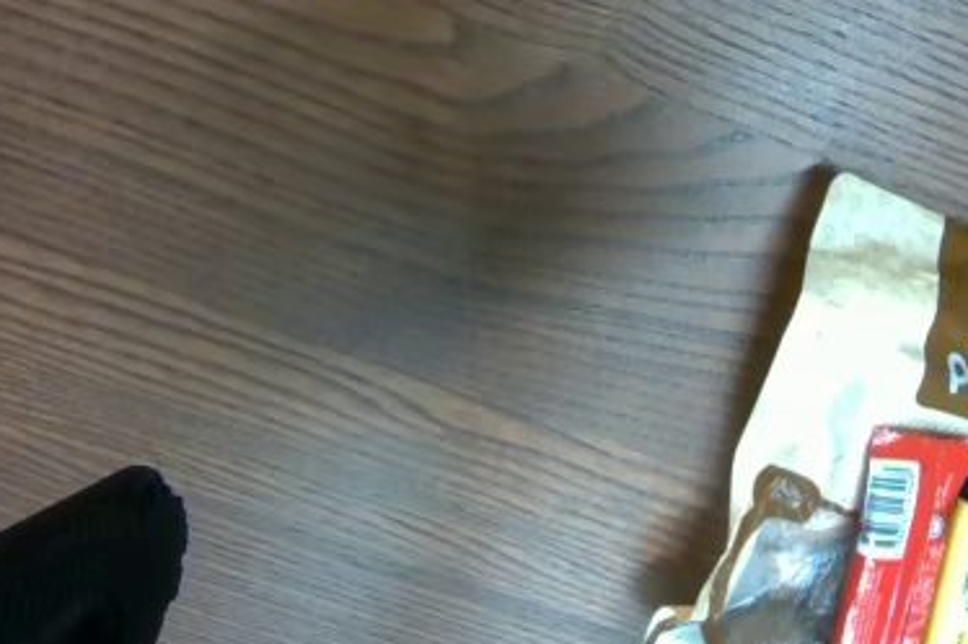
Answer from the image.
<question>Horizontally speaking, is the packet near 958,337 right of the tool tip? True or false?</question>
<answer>true</answer>
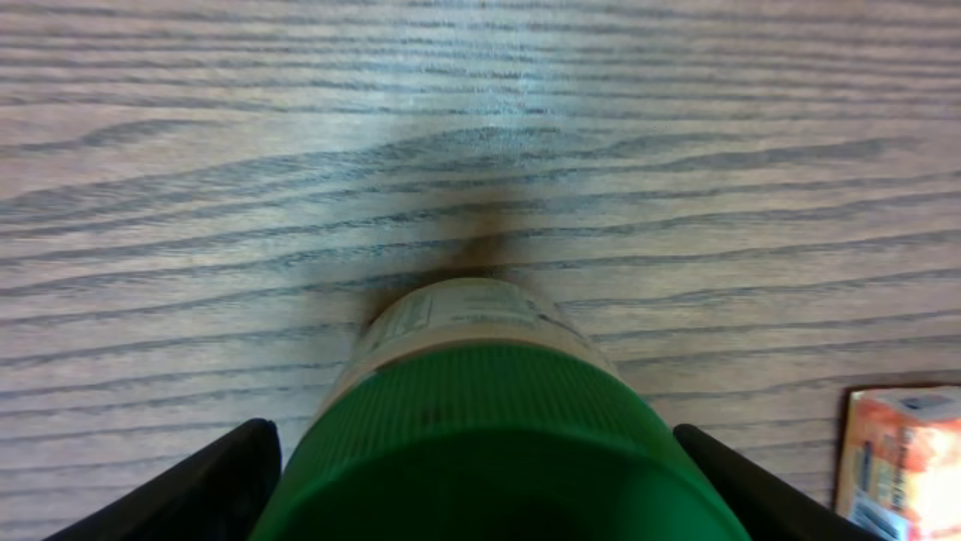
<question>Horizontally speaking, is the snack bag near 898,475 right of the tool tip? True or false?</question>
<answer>true</answer>
